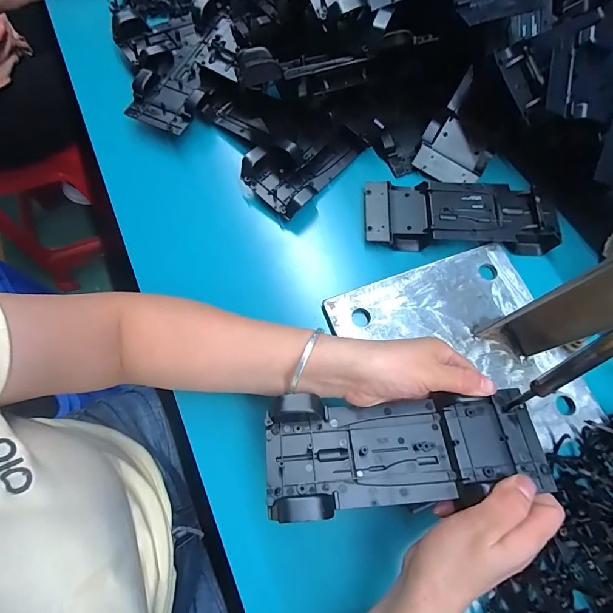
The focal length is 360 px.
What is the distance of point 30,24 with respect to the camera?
0.63 m

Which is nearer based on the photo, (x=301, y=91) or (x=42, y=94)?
(x=301, y=91)

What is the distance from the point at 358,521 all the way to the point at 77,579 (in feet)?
0.68

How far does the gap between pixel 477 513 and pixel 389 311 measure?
0.18 meters

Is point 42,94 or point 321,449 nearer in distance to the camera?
point 321,449

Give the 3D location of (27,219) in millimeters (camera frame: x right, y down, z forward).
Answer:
(-891, -278, 1156)

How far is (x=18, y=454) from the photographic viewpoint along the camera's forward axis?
203mm

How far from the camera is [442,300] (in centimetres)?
35.4

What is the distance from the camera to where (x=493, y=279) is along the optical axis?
361 millimetres

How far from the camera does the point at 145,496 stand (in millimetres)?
330

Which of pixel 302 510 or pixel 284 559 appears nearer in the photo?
pixel 302 510

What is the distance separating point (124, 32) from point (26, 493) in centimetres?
48.7

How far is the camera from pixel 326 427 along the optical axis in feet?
0.87

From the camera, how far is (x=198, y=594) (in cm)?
42.5

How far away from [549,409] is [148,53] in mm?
557

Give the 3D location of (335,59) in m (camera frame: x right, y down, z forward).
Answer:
(0.028, -0.238, 0.349)

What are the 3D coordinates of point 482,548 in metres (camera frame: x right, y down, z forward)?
(0.102, 0.140, 0.209)

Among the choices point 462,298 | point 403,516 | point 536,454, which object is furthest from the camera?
point 462,298

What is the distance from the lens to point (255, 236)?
1.315 ft

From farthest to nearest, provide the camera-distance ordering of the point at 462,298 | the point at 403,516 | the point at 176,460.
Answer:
the point at 176,460 > the point at 462,298 > the point at 403,516

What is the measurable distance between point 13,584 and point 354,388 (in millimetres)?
207

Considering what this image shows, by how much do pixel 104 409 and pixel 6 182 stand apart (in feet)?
2.03

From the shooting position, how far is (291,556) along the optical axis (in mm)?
306
